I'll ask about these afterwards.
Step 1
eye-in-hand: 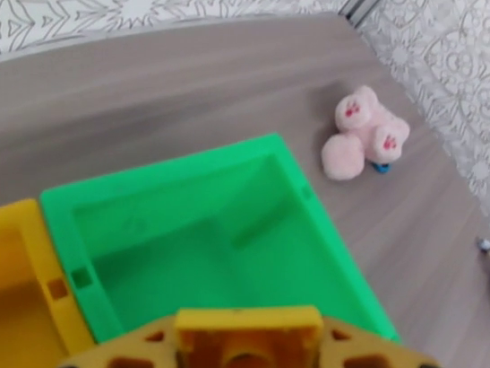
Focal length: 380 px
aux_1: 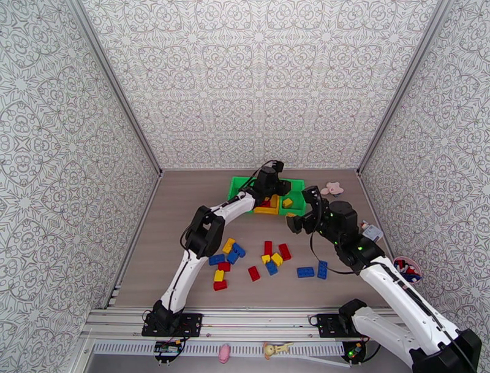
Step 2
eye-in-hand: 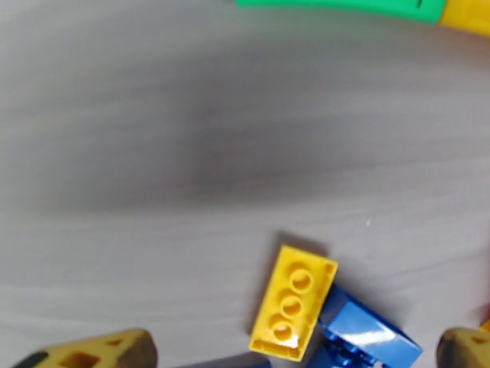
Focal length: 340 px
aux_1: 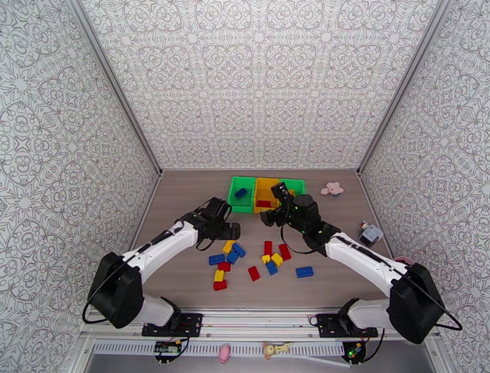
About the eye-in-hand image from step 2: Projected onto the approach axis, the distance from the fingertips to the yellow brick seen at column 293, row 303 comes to 0.07 m.
